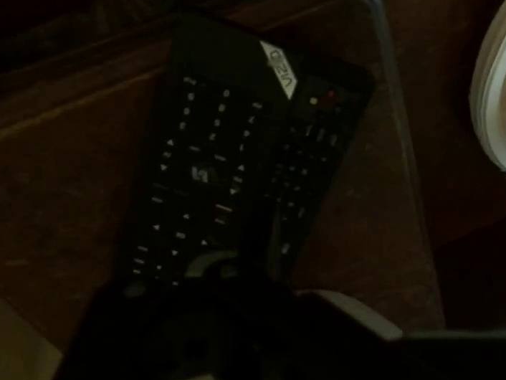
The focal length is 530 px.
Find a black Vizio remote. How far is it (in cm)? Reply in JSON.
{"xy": [259, 104], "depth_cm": 22.5}
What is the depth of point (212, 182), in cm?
24.6
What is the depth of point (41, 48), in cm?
26.6
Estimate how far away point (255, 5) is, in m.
0.232
